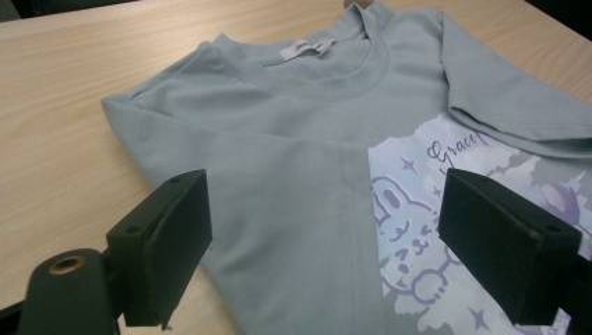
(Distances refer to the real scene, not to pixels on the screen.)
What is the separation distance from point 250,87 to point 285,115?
0.035 metres

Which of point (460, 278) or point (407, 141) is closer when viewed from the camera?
point (460, 278)

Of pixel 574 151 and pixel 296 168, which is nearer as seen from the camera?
pixel 296 168

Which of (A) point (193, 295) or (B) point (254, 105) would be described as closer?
(A) point (193, 295)

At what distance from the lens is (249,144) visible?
0.660 feet

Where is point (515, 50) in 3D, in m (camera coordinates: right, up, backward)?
(0.244, 0.130, -0.334)

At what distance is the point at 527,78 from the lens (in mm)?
279

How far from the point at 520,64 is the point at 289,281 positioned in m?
0.334

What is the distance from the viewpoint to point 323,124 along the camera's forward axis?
222mm

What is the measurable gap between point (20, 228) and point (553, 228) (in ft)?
0.695

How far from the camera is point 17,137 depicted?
17.7 cm

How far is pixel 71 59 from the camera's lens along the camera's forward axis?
0.713 feet

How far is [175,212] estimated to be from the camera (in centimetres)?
7.3

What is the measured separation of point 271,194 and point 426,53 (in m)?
0.222

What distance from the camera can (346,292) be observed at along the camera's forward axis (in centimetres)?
16.0

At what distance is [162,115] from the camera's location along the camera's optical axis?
0.189 meters

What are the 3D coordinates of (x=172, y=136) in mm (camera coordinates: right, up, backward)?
(-75, 19, -184)
